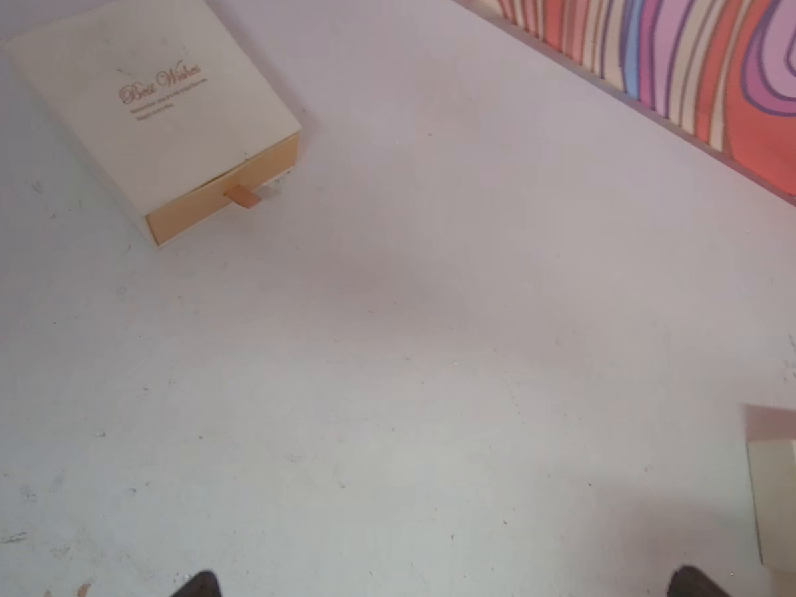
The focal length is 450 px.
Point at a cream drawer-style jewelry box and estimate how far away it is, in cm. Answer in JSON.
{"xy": [163, 103], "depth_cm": 21.1}
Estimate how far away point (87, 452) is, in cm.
20.0
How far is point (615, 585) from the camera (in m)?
0.29
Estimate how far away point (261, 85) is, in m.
0.23
